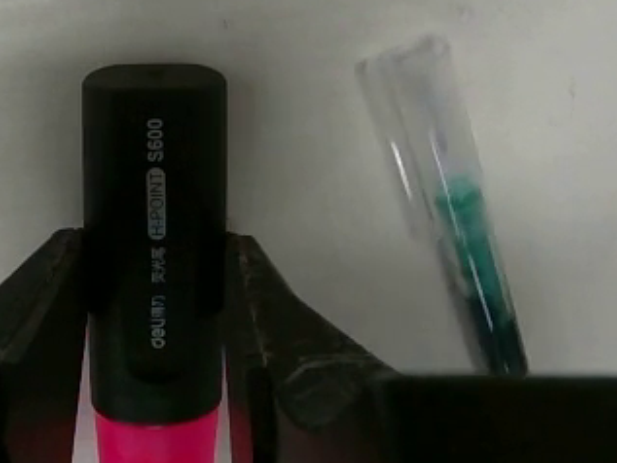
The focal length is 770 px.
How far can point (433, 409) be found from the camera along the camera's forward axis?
3.7 cm

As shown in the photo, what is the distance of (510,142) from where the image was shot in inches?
6.08

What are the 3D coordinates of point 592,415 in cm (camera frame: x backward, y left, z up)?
(-3.6, -1.2, -0.8)

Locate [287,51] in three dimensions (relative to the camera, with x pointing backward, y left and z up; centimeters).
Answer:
(-13.5, 0.4, 3.2)

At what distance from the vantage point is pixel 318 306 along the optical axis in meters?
0.170

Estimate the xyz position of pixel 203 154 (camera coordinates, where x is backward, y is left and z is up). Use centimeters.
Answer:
(-12.9, 1.8, 1.3)

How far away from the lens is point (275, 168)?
148mm

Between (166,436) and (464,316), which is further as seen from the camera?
(464,316)

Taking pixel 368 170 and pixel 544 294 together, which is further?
pixel 544 294

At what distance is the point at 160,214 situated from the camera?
0.130 meters

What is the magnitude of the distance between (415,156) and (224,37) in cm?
4.5

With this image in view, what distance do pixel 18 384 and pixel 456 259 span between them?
10.5cm

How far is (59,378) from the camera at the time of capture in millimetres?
106

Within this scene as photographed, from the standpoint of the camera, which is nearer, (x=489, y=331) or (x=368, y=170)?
(x=368, y=170)

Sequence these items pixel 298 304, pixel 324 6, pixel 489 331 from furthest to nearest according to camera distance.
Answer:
pixel 489 331
pixel 324 6
pixel 298 304

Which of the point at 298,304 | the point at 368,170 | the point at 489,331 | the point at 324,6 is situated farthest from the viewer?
the point at 489,331

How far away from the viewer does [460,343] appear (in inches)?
7.20

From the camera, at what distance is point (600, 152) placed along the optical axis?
16.0 centimetres

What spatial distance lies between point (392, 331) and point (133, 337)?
6.4 centimetres

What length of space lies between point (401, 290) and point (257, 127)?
0.170 ft

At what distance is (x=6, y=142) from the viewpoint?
0.135 metres

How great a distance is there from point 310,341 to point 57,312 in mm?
38
